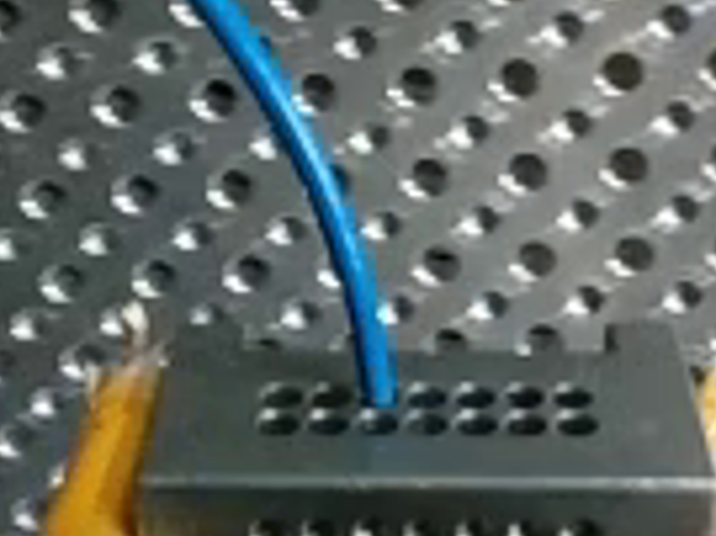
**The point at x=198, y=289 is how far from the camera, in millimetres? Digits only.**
339

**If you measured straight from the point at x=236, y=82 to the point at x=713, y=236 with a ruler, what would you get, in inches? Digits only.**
4.0

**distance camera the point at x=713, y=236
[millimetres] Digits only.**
319

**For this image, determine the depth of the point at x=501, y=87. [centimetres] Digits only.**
31.0

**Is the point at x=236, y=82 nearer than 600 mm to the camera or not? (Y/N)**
Y.

